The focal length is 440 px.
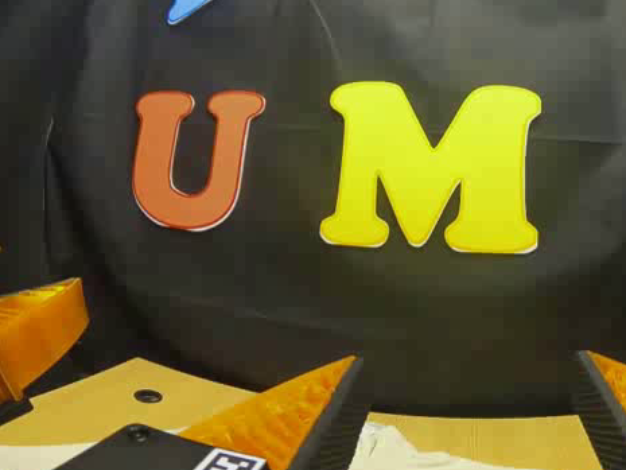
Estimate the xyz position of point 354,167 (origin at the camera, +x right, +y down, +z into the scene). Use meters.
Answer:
(0.068, -0.125, 0.707)

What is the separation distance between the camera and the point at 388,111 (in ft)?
2.241

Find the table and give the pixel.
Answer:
[147,406]

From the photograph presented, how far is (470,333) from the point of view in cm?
66.6

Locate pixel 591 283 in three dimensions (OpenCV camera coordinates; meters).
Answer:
(0.437, 0.106, 0.591)

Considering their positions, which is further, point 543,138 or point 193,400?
point 193,400

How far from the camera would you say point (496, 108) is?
62.0 centimetres

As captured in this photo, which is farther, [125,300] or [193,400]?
[125,300]

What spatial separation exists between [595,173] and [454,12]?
418 mm

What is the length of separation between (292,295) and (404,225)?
245 millimetres

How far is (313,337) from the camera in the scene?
761 millimetres

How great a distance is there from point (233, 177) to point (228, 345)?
1.176 ft

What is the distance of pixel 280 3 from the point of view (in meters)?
0.741

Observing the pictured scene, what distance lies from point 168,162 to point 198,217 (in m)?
0.141

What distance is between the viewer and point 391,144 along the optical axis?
682 mm

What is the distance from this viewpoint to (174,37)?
2.640 ft

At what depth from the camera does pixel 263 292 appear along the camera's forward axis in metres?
0.783

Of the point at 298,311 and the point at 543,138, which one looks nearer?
the point at 543,138
